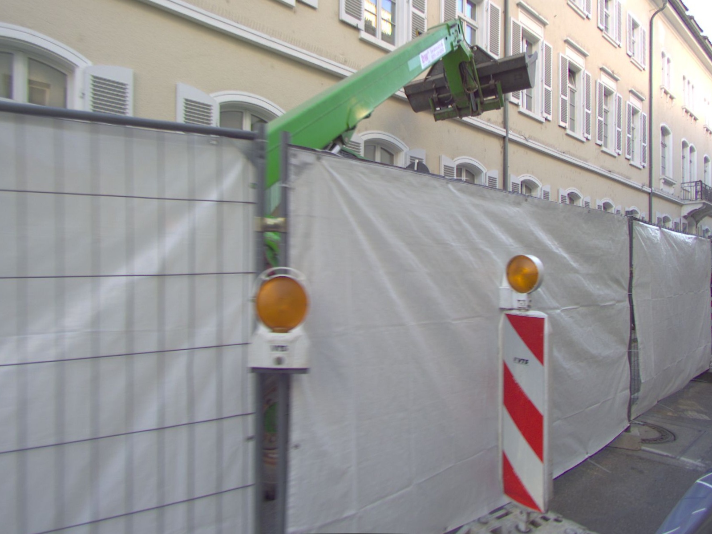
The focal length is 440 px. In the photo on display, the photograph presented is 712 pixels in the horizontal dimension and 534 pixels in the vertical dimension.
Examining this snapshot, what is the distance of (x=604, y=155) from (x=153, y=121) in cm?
1732

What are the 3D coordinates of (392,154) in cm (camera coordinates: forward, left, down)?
(181, -15, -45)

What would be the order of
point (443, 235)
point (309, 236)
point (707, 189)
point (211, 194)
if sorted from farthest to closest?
point (707, 189)
point (443, 235)
point (309, 236)
point (211, 194)

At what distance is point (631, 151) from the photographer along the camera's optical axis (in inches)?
681

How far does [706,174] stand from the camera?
81.9 ft

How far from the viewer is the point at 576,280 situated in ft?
10.2

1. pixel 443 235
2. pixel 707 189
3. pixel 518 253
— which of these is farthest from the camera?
pixel 707 189

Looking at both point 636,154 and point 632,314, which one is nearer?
point 632,314

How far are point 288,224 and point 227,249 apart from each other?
0.99 feet

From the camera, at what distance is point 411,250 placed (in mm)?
1940

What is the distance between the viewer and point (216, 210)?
1587 millimetres

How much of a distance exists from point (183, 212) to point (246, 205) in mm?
219

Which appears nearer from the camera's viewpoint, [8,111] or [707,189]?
[8,111]

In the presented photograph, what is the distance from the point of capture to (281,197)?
5.84ft

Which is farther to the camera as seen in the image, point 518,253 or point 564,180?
point 564,180

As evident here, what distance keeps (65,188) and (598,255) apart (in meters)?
3.37

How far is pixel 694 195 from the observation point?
21.9 meters

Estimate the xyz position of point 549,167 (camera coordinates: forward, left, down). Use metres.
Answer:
(13.02, -5.72, -2.82)

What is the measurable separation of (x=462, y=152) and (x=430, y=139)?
21 centimetres

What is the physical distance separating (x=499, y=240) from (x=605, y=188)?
51.4ft

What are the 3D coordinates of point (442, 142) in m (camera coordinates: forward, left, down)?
(2.20, -0.43, -0.60)

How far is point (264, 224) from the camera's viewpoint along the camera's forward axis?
1.75 m

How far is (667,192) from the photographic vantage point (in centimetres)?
1982
